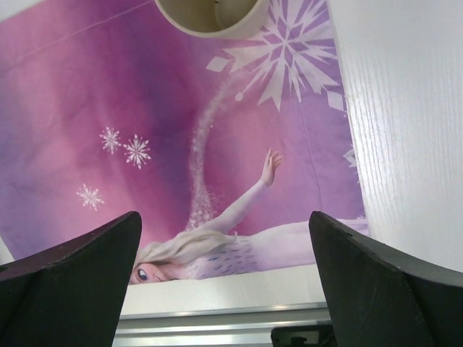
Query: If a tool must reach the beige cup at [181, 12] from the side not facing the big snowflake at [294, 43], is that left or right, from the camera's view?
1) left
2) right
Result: 1
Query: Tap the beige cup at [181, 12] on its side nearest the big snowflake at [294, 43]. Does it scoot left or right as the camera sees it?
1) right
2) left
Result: 2
